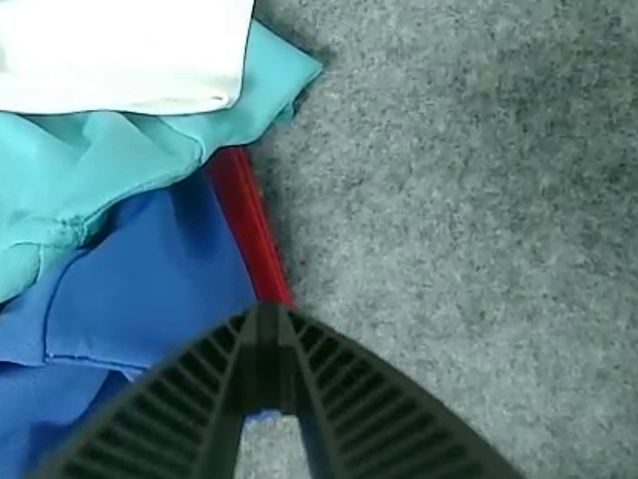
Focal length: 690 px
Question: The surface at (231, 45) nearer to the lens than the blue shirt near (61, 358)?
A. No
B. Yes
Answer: A. No

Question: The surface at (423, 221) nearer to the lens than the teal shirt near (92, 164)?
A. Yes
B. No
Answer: B. No

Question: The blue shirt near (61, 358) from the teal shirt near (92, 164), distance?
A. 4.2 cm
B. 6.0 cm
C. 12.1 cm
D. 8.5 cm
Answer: B. 6.0 cm

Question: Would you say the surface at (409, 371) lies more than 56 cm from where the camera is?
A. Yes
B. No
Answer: B. No

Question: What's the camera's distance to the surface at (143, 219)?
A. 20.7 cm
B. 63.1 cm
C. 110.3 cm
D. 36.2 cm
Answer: A. 20.7 cm

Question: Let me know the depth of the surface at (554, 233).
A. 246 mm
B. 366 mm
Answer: A. 246 mm

